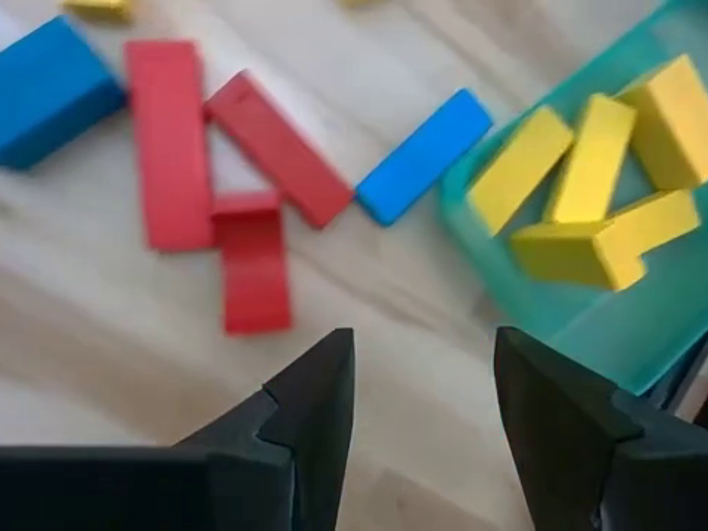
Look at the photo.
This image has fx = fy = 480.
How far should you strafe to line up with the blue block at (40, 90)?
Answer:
From here, 14.1 cm left.
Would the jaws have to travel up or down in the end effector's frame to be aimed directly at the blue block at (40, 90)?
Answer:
Shift up.
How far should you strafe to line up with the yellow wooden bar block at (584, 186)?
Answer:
From here, 9.3 cm right.
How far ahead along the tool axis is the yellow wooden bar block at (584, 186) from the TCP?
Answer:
Approximately 14.2 cm.
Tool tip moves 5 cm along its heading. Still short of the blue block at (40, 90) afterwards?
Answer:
yes
